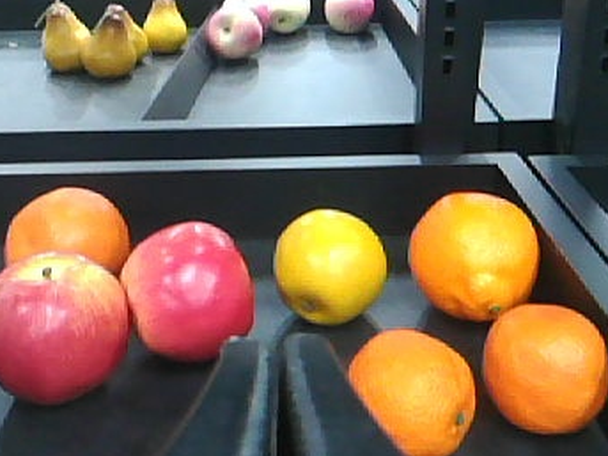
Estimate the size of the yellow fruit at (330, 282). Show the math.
Physical size ≈ 8.4 cm
Edges: (330, 210), (330, 325)
Size in the image = 325 - 210 = 115 px
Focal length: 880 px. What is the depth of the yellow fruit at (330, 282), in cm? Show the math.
Depth = focal length * physical size / size in the image = 880 * 8.4 / 115 = 64.3 cm
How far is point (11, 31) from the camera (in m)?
1.715
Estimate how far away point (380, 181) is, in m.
0.811
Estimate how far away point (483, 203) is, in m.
0.658
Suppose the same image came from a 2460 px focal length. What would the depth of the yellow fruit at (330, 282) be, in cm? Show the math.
Depth = focal length * physical size / size in the image = 2460 * 8.4 / 115 = 179.7 cm
